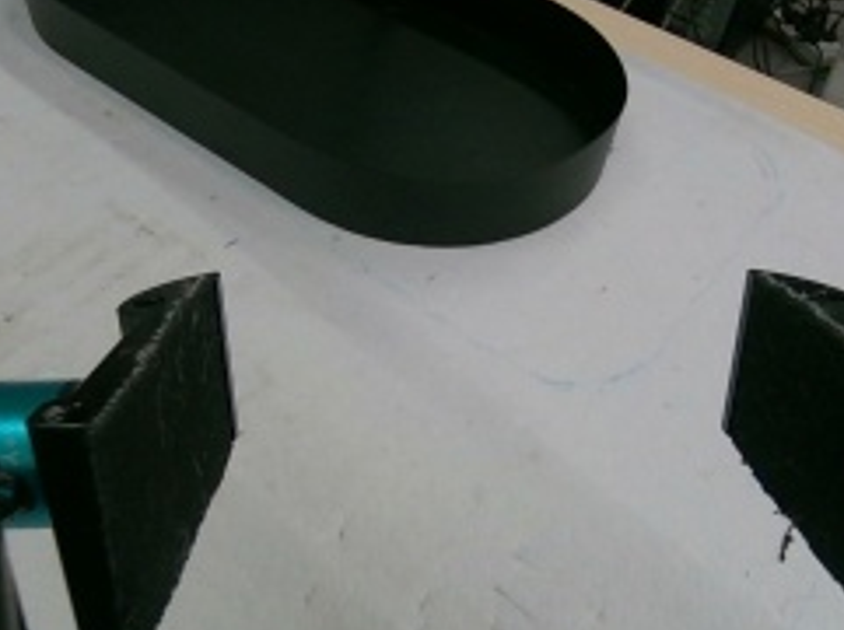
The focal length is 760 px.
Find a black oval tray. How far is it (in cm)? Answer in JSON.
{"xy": [390, 82], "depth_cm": 33.7}
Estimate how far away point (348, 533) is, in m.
0.201
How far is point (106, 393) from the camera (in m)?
0.078
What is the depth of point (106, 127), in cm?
30.2
